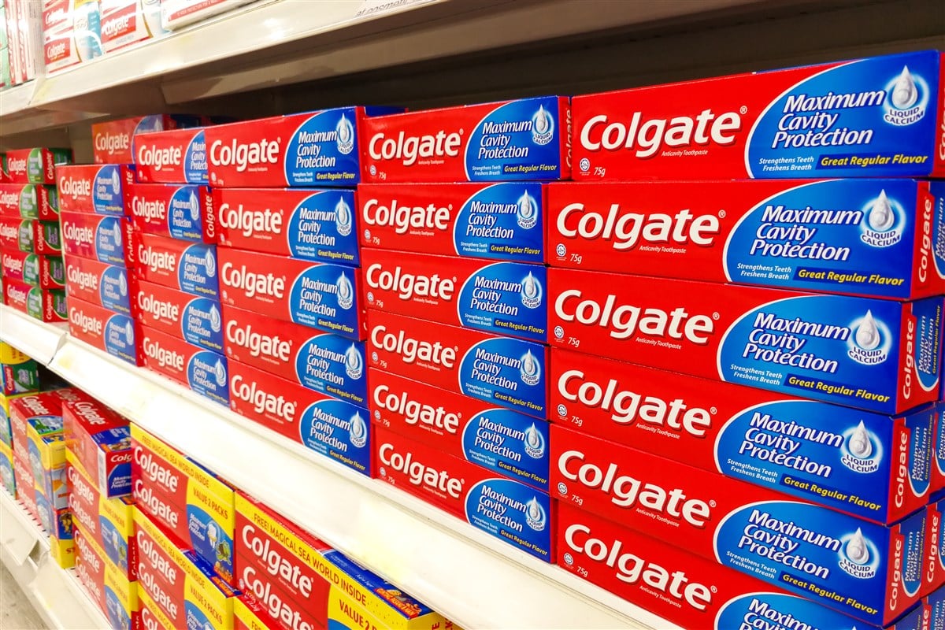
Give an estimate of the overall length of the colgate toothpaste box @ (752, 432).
About 14.8cm.

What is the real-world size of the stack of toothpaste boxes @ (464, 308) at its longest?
About 20.2cm.

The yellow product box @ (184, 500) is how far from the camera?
About 71.6cm.

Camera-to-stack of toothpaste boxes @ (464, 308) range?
About 47.4cm.

